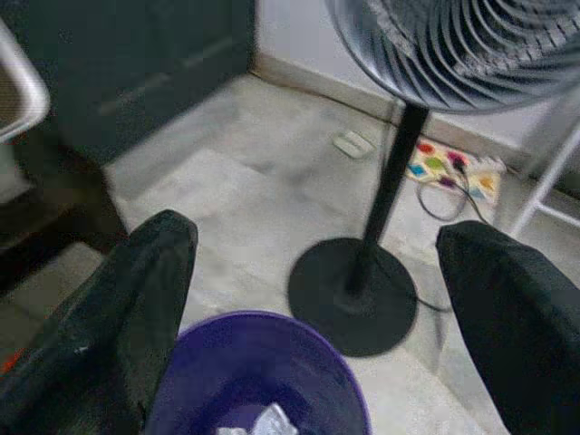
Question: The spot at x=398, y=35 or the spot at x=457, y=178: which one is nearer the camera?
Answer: the spot at x=398, y=35

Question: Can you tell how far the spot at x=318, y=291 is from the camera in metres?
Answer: 0.802 m

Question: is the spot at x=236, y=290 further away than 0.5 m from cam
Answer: yes

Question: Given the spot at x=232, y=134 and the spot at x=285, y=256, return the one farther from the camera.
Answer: the spot at x=232, y=134

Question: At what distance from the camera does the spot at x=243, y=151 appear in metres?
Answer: 1.083 m

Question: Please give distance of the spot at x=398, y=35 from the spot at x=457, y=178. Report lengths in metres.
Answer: 0.815 m

